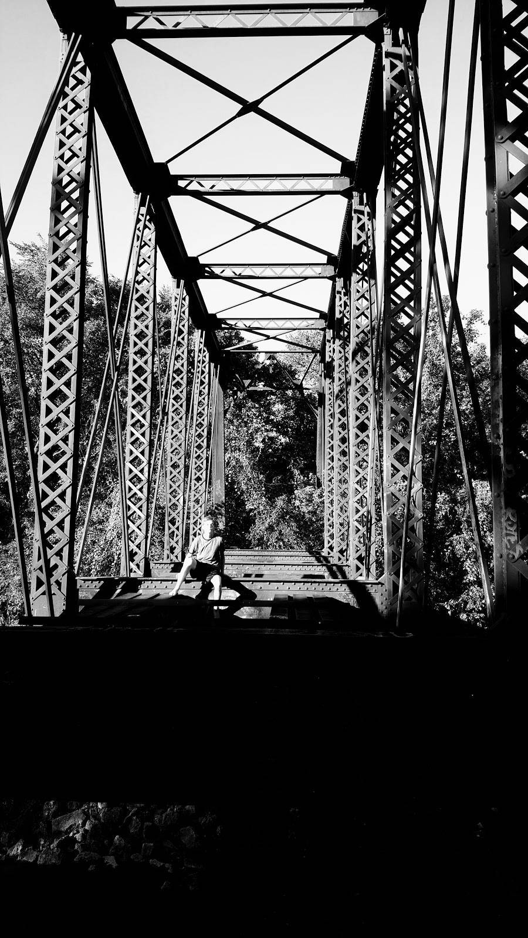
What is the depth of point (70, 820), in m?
3.594
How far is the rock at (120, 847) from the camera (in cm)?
348.8
